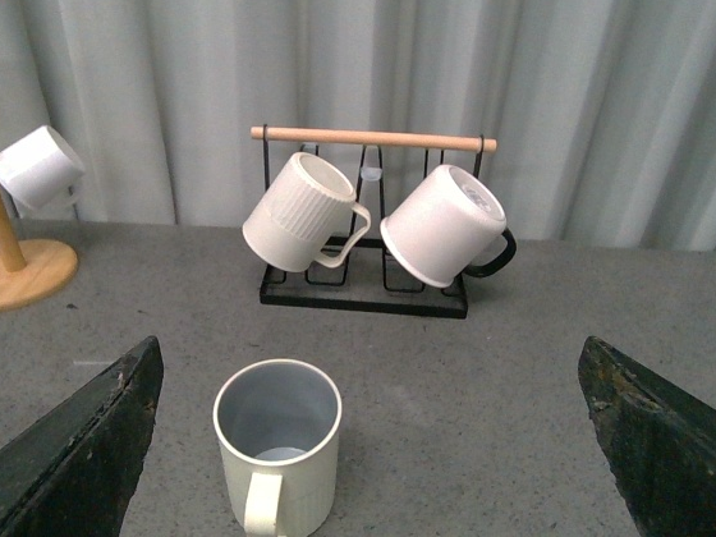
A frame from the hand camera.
The cup located at (276, 412) lies roughly 12 in from the fingertips.
